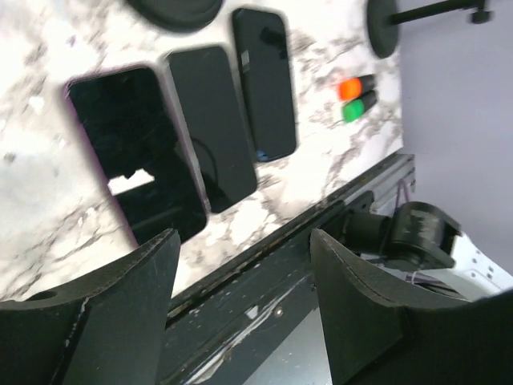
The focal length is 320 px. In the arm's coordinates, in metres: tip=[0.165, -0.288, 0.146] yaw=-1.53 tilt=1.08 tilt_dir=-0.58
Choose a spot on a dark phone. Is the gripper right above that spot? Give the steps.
Dark phone: at (259, 30)
Going straight down, the gripper lands at: (127, 213)
Error right in the image ~ 0.132 m
Error up in the image ~ 0.171 m
Image right, in the arm's axes = (cos(yaw), sin(yaw)) = (cos(-1.53), sin(-1.53)) = (0.041, -0.999)
Image up, in the arm's axes = (-sin(yaw), cos(yaw)) = (0.999, 0.041)
Move = error right * image right + error up * image up = 0.132 * (0.041, -0.999) + 0.171 * (0.999, 0.041) = (0.176, -0.125) m
New position = tip + move = (0.165, -0.288) + (0.176, -0.125) = (0.341, -0.413) m
Length of the move = sqrt(0.176**2 + (-0.125)**2) = 0.216 m
Lined up (within 0.02 m)? 0.216 >= 0.02, so no
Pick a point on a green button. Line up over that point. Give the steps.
Green button: at (353, 110)
Going straight down, the gripper lands at: (127, 213)
Error right in the image ~ 0.332 m
Error up in the image ~ 0.121 m
Image right, in the arm's axes = (cos(yaw), sin(yaw)) = (cos(-1.53), sin(-1.53)) = (0.041, -0.999)
Image up, in the arm's axes = (-sin(yaw), cos(yaw)) = (0.999, 0.041)
Move = error right * image right + error up * image up = 0.332 * (0.041, -0.999) + 0.121 * (0.999, 0.041) = (0.134, -0.327) m
New position = tip + move = (0.165, -0.288) + (0.134, -0.327) = (0.299, -0.615) m
Length of the move = sqrt(0.134**2 + (-0.327)**2) = 0.353 m
Lined up already (within 0.02 m)? 0.353 >= 0.02, so no
